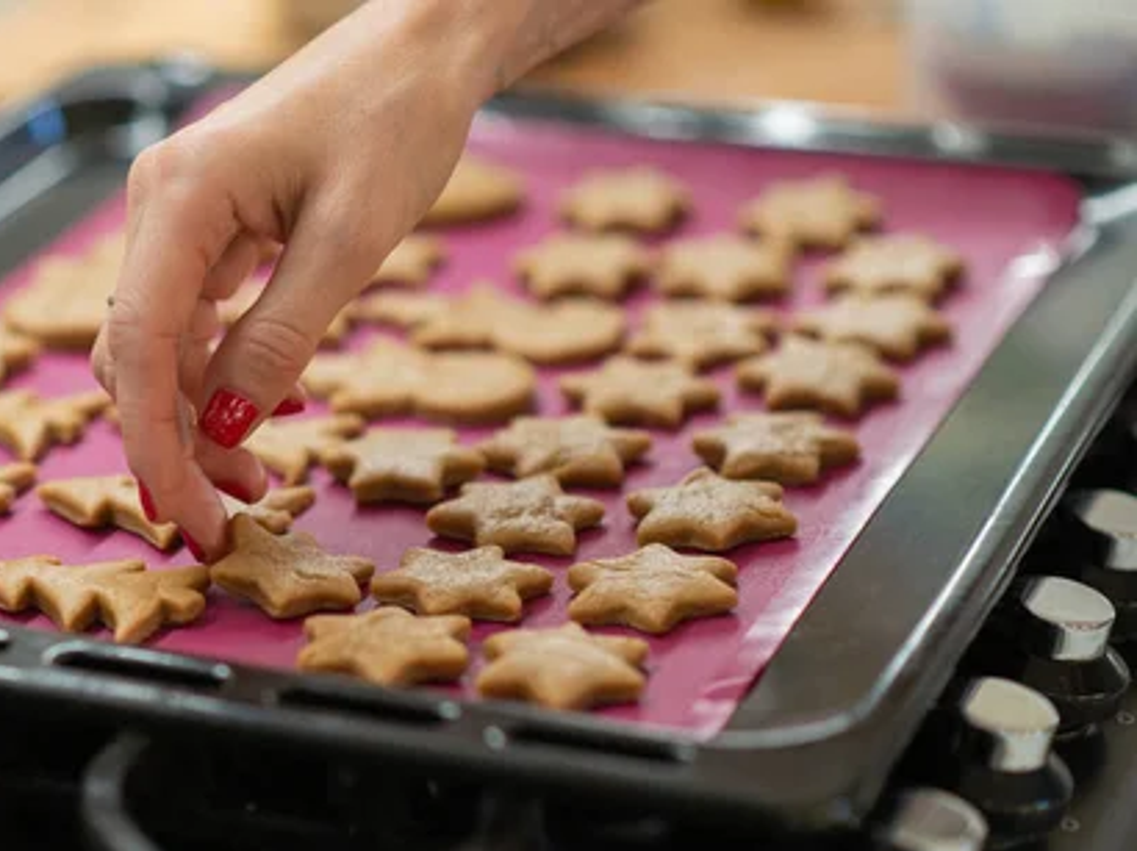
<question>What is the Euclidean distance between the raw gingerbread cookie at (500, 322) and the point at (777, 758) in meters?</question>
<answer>0.304 m.</answer>
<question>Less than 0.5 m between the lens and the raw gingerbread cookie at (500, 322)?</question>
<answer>Nope.</answer>
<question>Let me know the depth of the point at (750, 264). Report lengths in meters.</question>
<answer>0.983 m.</answer>
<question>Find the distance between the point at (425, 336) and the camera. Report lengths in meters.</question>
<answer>0.955 m.</answer>
